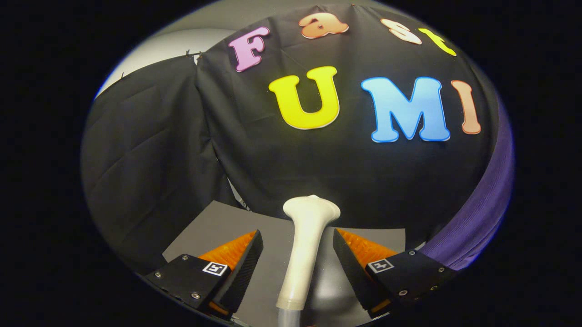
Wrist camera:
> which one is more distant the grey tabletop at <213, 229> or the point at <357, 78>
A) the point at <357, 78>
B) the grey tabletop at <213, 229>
A)
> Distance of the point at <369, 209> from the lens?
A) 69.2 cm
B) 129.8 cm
A)
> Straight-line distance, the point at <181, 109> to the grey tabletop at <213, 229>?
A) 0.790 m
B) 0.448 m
A)
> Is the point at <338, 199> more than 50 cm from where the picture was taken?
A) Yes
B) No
A)
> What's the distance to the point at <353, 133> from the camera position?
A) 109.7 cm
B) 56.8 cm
B)
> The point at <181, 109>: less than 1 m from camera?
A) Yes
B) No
A)
